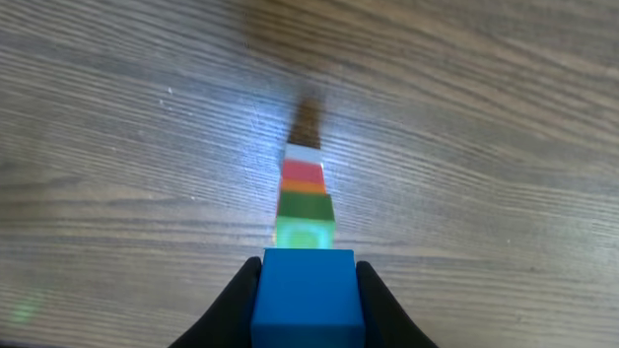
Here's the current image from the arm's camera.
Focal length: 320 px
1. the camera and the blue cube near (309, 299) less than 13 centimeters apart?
Yes
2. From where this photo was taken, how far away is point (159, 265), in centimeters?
Depth: 26.8 centimeters.
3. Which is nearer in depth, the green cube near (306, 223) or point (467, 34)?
The green cube near (306, 223) is closer.
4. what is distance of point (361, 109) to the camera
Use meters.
The depth is 0.223 meters.
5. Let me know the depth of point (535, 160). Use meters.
Close to 0.243 meters.
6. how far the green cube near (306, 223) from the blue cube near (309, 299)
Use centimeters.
About 6.9 centimeters apart.
